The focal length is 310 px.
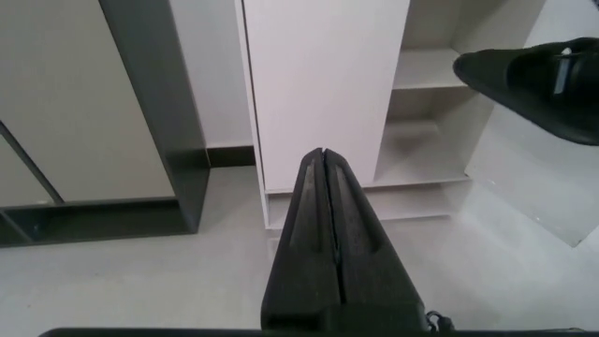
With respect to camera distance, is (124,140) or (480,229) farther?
(480,229)

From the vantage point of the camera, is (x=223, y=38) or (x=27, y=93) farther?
(x=223, y=38)

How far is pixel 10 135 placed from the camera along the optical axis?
1.569 feet

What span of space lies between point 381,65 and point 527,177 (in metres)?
0.35

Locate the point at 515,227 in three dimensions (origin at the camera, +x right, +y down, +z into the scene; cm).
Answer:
(51.6, 12.9, 71.7)

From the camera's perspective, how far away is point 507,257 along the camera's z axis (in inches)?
25.85

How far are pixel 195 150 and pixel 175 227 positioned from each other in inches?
7.19

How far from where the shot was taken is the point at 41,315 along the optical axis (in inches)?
21.97

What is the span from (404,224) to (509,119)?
1.023ft

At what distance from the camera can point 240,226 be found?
709 millimetres

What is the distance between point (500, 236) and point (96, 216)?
92.1 centimetres

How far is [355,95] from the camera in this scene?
50.5 centimetres

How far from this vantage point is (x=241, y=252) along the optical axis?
658 mm

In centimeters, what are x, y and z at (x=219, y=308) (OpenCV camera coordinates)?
(-14.8, 25.5, 57.0)

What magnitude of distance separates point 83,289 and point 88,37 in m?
0.47

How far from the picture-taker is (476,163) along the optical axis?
0.63m

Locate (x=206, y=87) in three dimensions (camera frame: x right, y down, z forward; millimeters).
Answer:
(-219, -203, 721)

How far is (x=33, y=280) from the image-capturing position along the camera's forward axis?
1.994ft

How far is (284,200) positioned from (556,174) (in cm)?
51.8

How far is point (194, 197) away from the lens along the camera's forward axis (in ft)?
2.28

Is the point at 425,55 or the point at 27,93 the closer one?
the point at 27,93
